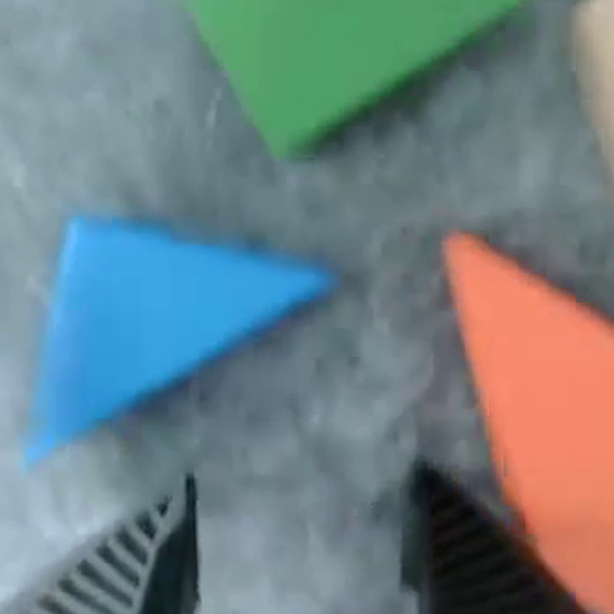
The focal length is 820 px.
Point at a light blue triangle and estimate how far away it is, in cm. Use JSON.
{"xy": [143, 314], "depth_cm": 11.3}
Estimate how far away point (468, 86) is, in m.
0.110
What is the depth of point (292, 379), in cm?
12.2
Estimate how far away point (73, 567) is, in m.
0.100
